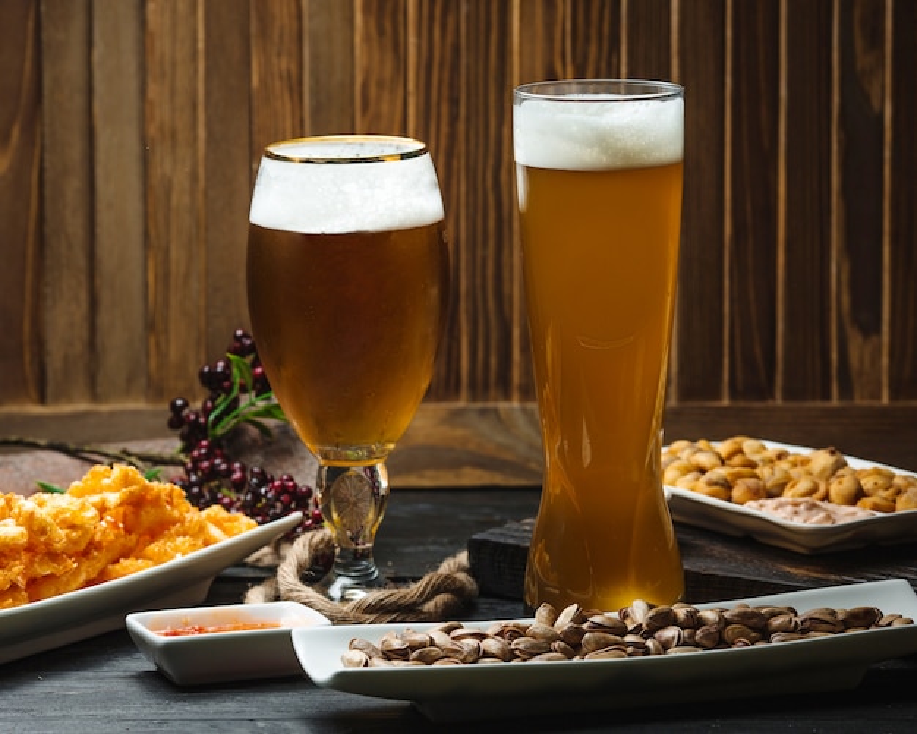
**Question:** Need the bigger of the rope coil and the tall beer glass at (601,331).
**Answer:** tall beer glass

**Question:** Depth to the pile of pistachio, please. (Unit: centimetres)
**Answer:** 95.8

**Question:** How wide should I open the fingers to get around the bunch of dark grape in centimetres?
**Answer:** 6.3

**Question:** which of the rope coil and the bunch of dark grape does the camera see from farther away
**Answer:** bunch of dark grape

**Question:** how long is the thing, the pile of pistachio
(Unit: centimetres)
**Answer:** 22.0

